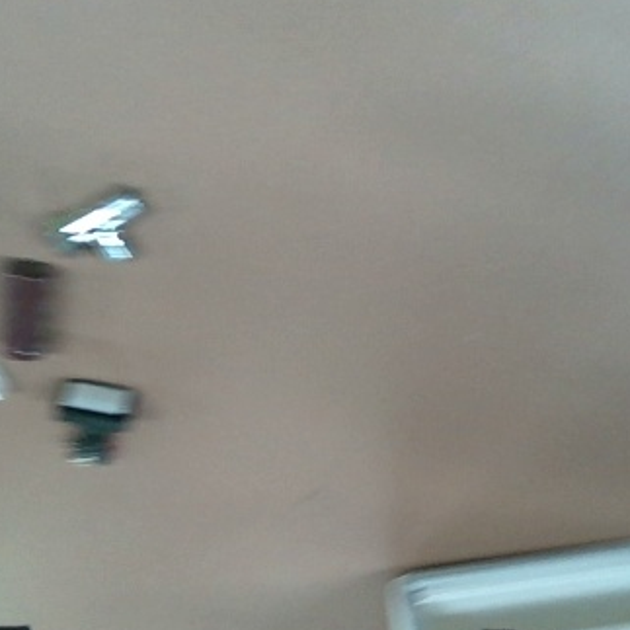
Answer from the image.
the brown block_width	0.035 metres
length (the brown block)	0.065 metres
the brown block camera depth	0.480 metres
